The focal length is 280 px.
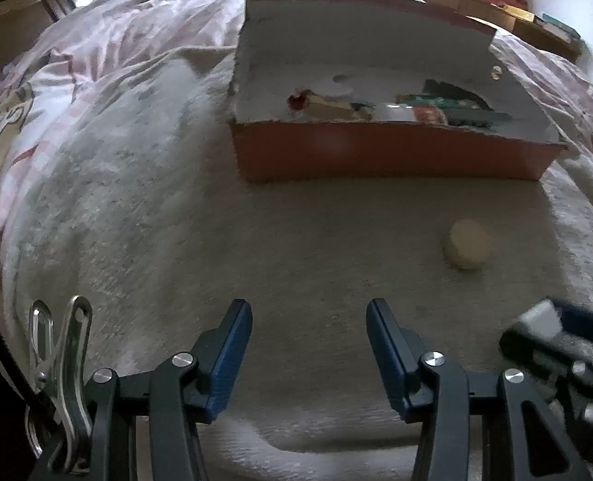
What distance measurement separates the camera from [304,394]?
0.117 meters

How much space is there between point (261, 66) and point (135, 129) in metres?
0.142

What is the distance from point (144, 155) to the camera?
0.175 meters

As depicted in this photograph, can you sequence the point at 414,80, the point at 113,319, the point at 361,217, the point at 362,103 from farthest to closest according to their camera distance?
1. the point at 414,80
2. the point at 362,103
3. the point at 361,217
4. the point at 113,319

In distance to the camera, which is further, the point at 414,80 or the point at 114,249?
the point at 414,80

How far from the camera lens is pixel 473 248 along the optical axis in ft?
0.474

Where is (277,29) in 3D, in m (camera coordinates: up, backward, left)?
(0.200, -0.213, 0.020)

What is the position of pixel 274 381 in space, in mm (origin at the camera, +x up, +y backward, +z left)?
(-66, -120, 11)

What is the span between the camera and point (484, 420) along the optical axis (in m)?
0.059

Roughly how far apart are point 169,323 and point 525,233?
24.7cm

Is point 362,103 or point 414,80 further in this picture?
point 414,80

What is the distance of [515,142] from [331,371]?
0.192 metres

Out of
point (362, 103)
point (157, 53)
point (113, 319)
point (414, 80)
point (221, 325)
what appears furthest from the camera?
point (157, 53)

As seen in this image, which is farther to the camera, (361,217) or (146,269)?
(361,217)

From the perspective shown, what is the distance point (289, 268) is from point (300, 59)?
8.78 inches

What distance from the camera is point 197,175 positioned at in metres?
0.175

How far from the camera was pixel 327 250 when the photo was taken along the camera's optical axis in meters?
0.154

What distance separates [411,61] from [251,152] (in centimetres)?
23.6

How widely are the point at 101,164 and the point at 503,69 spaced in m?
0.397

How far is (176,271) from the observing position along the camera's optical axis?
0.470 feet

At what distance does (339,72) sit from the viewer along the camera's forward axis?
244mm

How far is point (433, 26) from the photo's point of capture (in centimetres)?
20.5

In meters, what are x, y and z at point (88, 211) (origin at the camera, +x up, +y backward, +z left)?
(0.017, -0.143, 0.131)
